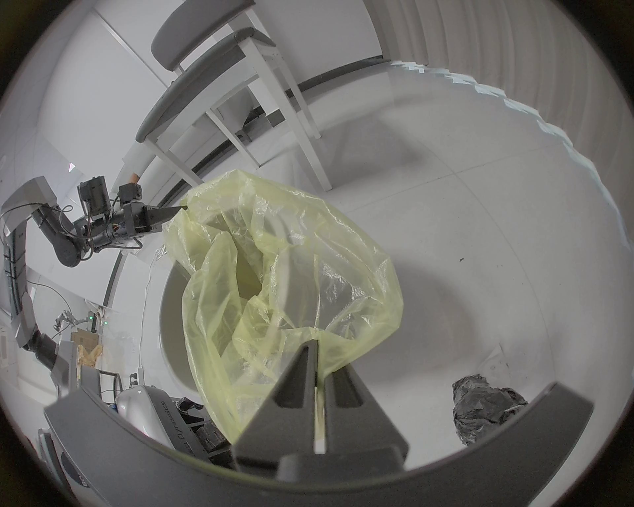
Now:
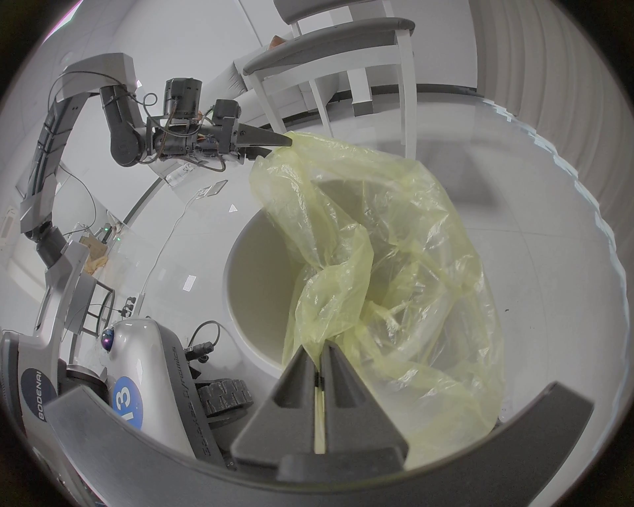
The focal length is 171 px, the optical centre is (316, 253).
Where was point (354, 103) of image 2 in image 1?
[267, 115]
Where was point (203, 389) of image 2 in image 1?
[199, 430]
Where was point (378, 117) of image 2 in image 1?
[289, 121]
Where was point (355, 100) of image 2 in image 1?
[266, 113]
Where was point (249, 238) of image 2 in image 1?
[171, 294]
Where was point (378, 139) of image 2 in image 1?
[295, 142]
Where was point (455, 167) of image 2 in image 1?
[370, 140]
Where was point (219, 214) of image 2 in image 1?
hidden
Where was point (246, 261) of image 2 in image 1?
[174, 314]
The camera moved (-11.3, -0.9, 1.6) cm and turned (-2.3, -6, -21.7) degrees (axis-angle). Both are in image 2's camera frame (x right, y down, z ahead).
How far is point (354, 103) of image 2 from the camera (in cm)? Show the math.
Same point in image 1: (267, 115)
Lens distortion: too large to triangulate
Depth ≈ 89.1 cm
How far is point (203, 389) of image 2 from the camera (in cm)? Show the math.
Same point in image 1: (199, 430)
Lens distortion: too large to triangulate
Depth ≈ 21.3 cm
